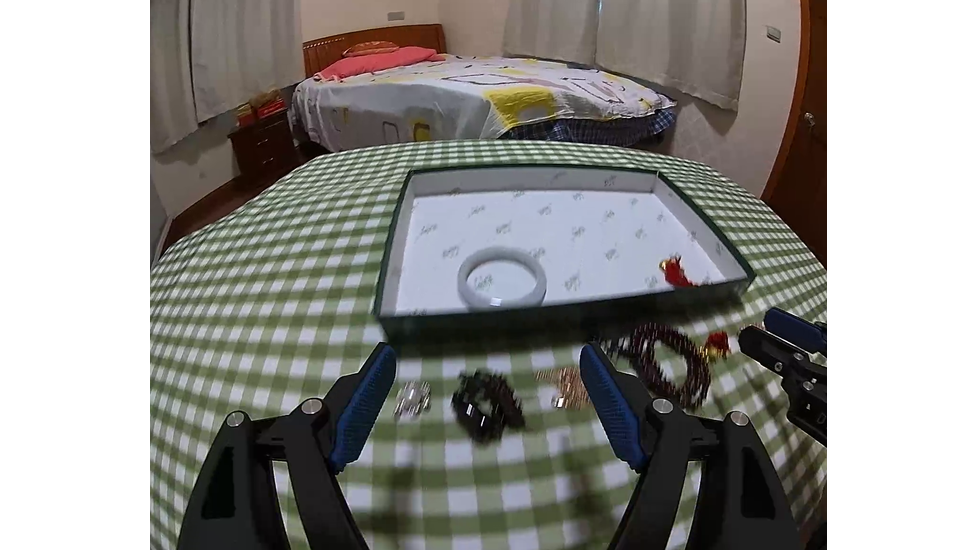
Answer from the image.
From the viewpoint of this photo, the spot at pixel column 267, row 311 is eight inches away.
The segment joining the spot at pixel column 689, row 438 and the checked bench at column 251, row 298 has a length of thirteen inches.
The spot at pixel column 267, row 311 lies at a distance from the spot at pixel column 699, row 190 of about twenty-four inches.
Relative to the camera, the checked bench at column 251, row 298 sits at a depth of eight inches.
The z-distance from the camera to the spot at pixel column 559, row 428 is six inches.
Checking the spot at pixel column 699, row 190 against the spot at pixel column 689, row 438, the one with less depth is the spot at pixel column 689, row 438.
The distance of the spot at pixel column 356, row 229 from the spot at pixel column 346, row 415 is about ten inches.
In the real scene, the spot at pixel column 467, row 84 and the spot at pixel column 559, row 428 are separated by twenty-eight inches, point to point.
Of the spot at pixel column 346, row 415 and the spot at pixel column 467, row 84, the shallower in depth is the spot at pixel column 346, row 415.
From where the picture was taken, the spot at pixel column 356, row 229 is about eleven inches away.
